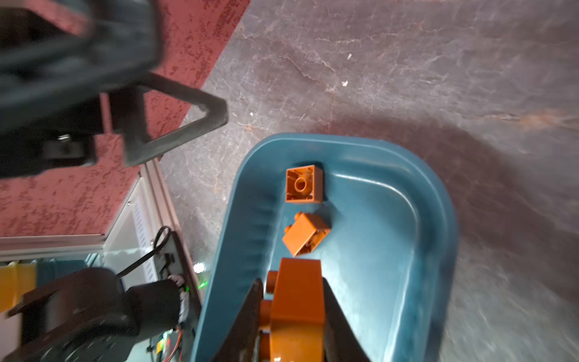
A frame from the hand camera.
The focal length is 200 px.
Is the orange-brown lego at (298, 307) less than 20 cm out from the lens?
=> Yep.
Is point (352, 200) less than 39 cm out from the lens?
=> Yep.
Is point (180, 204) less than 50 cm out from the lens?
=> Yep.
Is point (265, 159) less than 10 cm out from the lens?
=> Nope.
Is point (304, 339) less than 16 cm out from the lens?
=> Yep.
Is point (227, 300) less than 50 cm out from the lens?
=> Yep.
